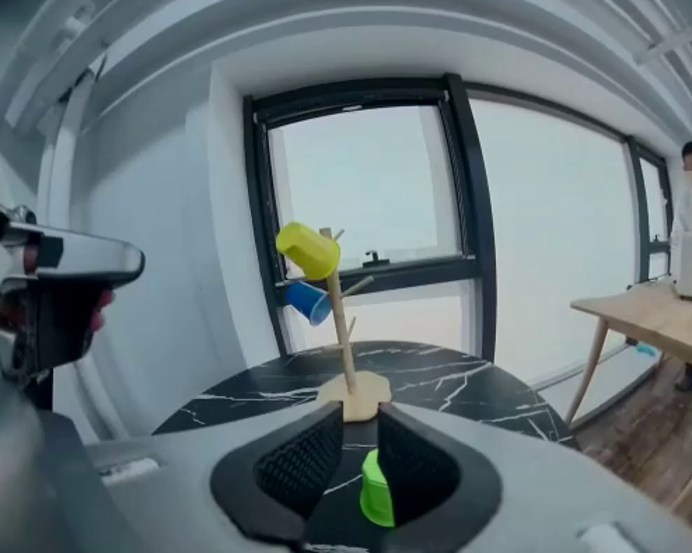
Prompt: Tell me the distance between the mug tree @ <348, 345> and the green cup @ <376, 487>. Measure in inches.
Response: Close to 9.9 in.

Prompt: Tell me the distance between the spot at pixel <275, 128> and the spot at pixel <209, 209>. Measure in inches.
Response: Close to 20.5 in.

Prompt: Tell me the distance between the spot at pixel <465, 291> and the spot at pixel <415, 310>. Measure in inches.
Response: Close to 10.2 in.

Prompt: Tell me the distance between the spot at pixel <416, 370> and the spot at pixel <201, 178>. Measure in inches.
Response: Close to 31.6 in.

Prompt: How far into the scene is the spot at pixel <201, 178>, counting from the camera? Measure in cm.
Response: 54.9 cm or so.

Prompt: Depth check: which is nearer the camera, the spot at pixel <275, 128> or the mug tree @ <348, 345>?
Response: The mug tree @ <348, 345>, by the look of it.

